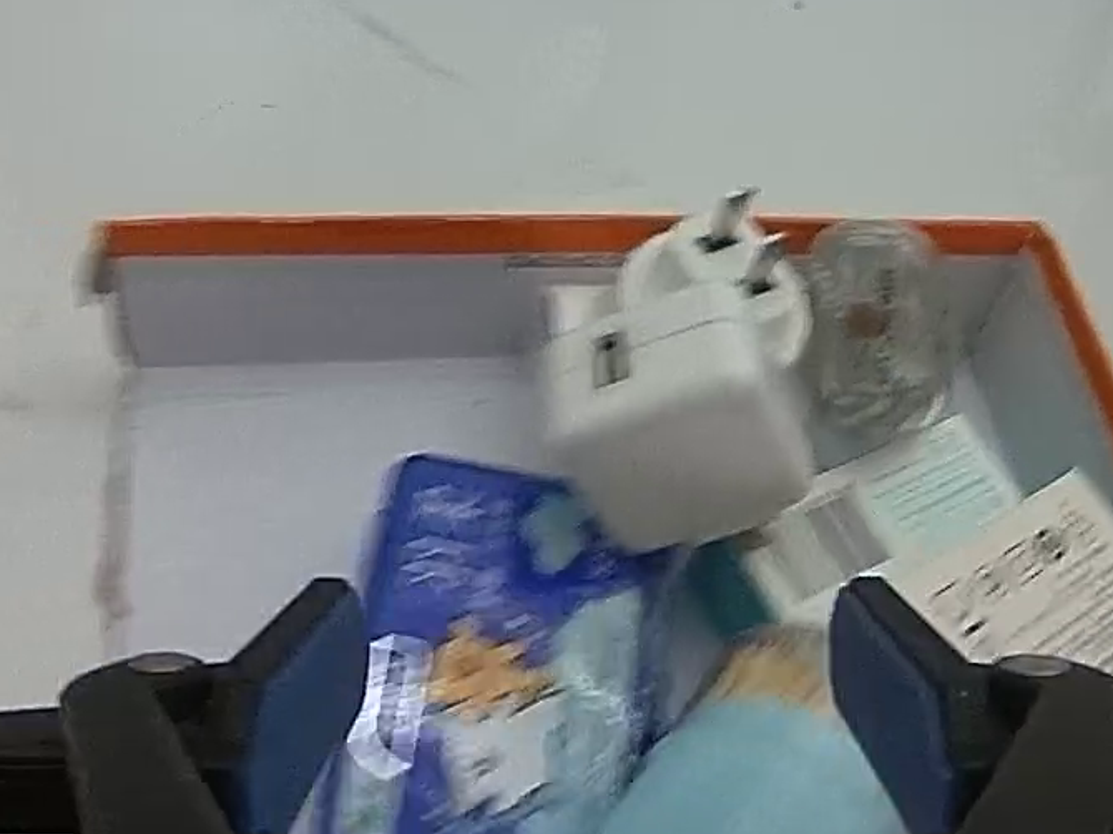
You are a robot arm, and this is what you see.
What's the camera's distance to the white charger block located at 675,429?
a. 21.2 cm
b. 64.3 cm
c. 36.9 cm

a

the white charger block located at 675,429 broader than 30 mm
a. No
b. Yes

b

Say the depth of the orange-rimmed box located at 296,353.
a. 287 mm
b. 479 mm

a

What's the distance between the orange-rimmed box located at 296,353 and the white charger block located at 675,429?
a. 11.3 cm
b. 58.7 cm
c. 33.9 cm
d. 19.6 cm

a

